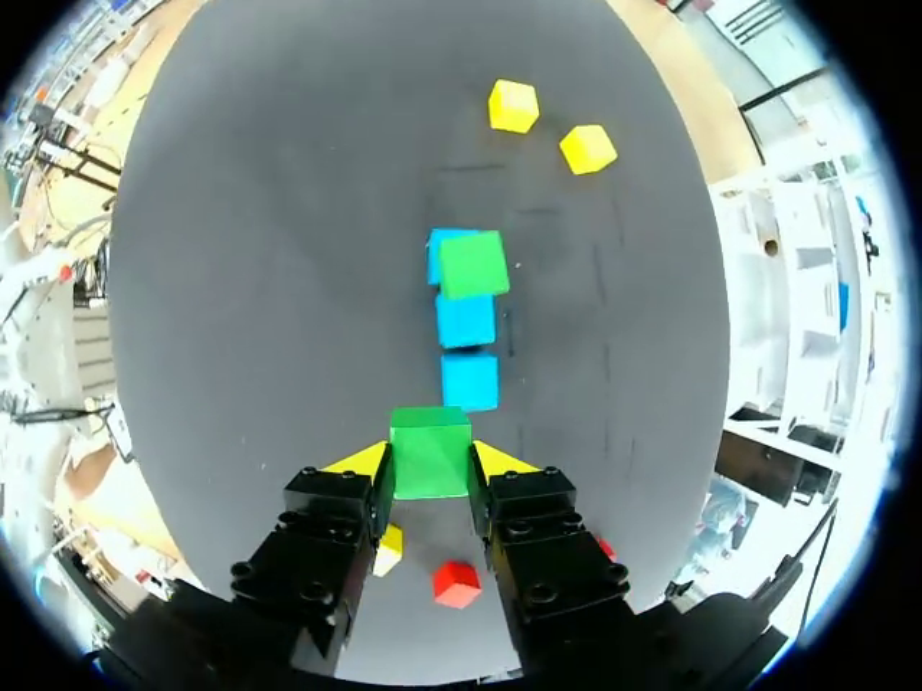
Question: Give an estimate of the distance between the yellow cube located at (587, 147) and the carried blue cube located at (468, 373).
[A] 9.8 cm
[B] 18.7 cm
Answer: [B] 18.7 cm

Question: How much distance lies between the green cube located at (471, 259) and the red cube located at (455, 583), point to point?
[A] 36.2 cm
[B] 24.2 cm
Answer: [B] 24.2 cm

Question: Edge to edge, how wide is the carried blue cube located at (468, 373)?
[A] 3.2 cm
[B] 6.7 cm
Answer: [A] 3.2 cm

